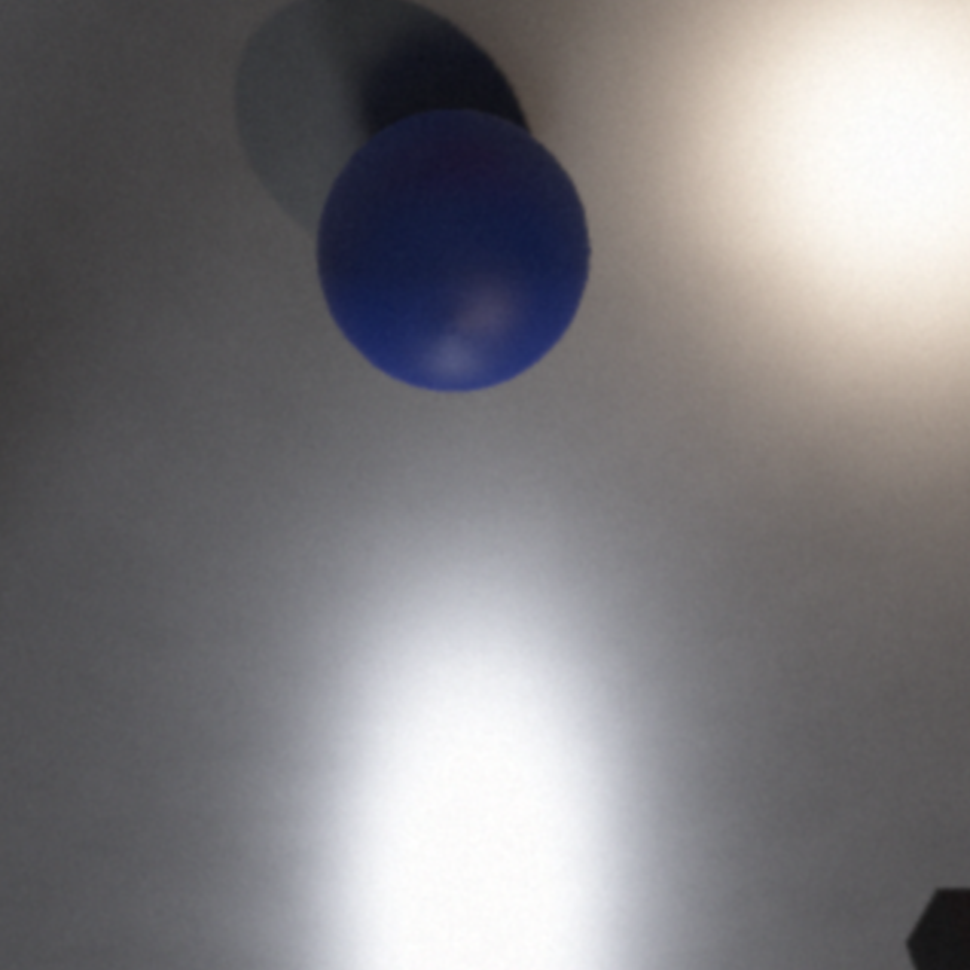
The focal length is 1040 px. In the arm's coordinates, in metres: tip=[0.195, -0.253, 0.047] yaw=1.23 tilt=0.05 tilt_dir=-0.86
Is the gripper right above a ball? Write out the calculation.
Ball: pixel (452, 251)
Spot straight below the gripper: (448, 345)
Gap right in the picture ~ 0.000 m
Gap up in the picture ~ 0.017 m
Picture right, in the arm's axes = (cos(yaw), sin(yaw)) = (cos(1.23), sin(1.23)) = (0.334, 0.942)
Picture up, in the arm's axes = (-sin(yaw), cos(yaw)) = (-0.942, 0.334)
Move = gap right * picture right + gap up * picture up = 0.000 * (0.334, 0.942) + 0.017 * (-0.942, 0.334) = (-0.016, 0.006) m
Goal = tip + move = (0.195, -0.253) + (-0.016, 0.006) = (0.179, -0.247) m
Length of the move = sqrt((-0.016)**2 + 0.006**2) = 0.017 m
Lined up (within 0.02 m)? 0.017 < 0.02, so yes
